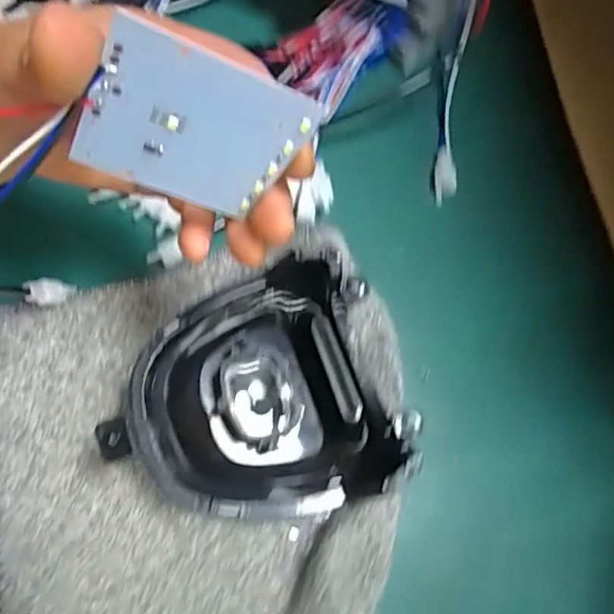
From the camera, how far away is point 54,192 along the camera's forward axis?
13.87 inches

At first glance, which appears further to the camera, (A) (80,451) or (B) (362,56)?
(B) (362,56)

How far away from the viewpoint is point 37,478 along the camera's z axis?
12.05 inches

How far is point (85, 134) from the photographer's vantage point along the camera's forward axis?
191 millimetres

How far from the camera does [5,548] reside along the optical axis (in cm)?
29.2

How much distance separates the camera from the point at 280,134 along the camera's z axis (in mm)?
196

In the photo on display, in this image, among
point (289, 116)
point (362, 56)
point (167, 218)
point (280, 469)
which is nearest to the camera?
point (289, 116)

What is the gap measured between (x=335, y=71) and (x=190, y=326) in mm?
216

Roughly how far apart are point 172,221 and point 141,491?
0.537 ft

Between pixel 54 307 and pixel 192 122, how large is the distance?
194 millimetres

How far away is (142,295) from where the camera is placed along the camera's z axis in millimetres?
347

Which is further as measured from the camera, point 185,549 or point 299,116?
point 185,549

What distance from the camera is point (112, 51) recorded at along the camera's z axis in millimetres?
167

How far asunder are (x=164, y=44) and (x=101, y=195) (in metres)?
0.213

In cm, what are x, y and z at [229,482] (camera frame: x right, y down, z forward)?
(-4.3, 9.8, 31.6)

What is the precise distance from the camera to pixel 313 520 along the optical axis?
316mm

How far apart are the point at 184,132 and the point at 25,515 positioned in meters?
0.230

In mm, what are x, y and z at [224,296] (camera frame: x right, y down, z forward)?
(-46, -6, 320)

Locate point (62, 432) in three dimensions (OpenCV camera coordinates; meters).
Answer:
(-0.140, 0.072, 0.318)

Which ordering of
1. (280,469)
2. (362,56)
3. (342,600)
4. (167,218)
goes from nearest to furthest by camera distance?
(342,600)
(280,469)
(167,218)
(362,56)

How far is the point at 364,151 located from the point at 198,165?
23.7 cm

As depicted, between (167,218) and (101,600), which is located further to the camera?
(167,218)

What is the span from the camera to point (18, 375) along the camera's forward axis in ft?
1.051
